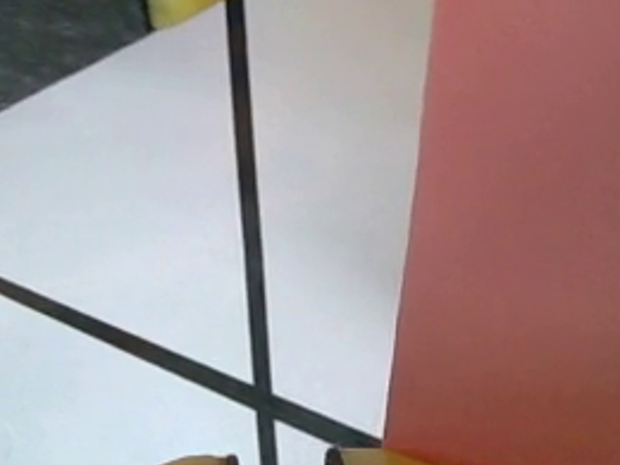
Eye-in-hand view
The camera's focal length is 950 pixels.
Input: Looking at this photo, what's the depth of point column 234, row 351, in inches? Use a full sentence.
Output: The distance from the camera to point column 234, row 351 is 5.5 inches.
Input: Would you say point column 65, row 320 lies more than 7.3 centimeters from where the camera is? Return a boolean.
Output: True
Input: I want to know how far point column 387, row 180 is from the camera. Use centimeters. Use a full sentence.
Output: In this image, the depth of point column 387, row 180 is roughly 11.1 centimeters.
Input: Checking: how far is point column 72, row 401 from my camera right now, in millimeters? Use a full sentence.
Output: The range from the camera to point column 72, row 401 is 181 millimeters.
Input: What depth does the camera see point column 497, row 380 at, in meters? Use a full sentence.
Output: The range from the camera to point column 497, row 380 is 0.097 meters.
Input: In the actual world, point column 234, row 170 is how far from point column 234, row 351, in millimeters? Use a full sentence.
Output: Measured in 3D, the distance from point column 234, row 170 to point column 234, row 351 is 28 millimeters.
